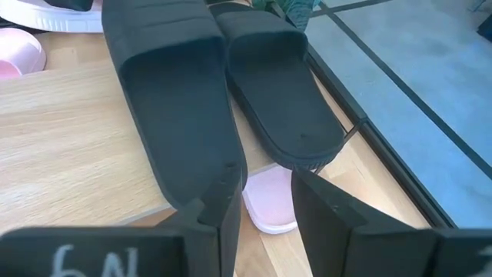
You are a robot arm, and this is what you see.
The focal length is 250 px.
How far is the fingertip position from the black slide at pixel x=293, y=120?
around 128 mm
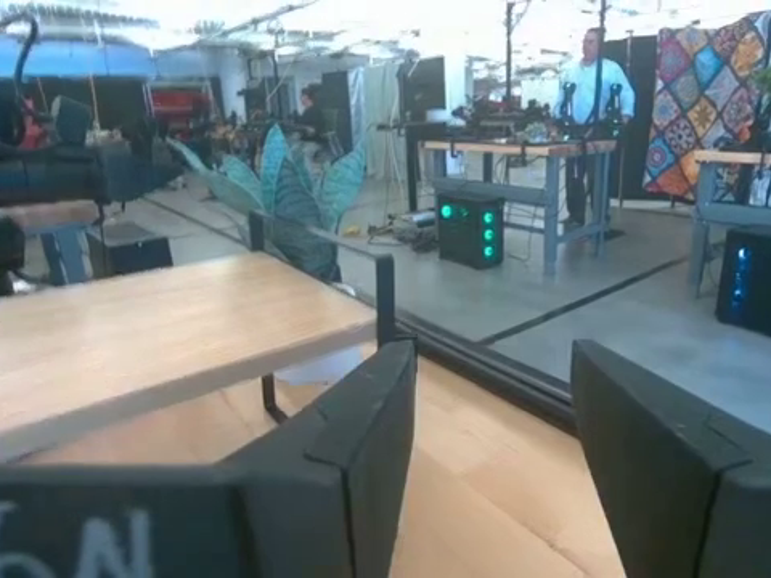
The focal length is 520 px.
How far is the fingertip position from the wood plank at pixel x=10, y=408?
around 265 mm
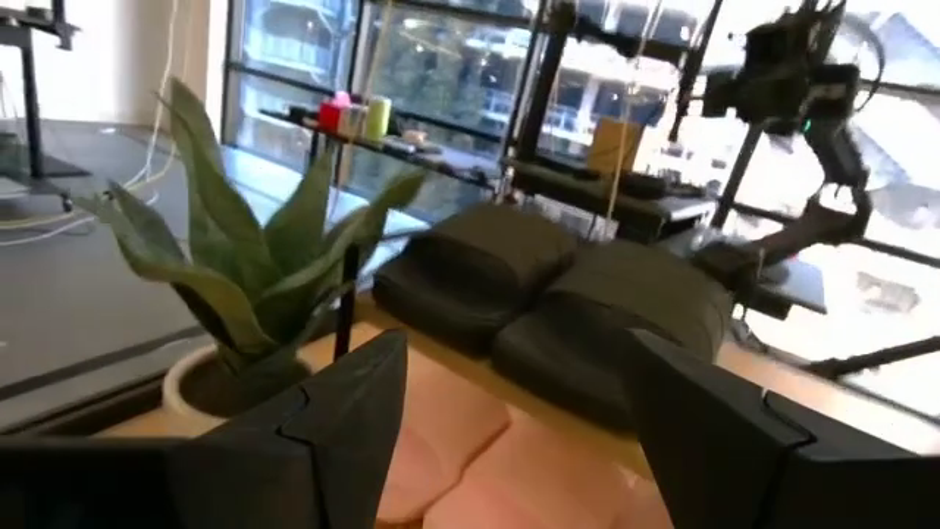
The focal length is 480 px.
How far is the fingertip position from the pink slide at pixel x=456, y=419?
around 303 mm
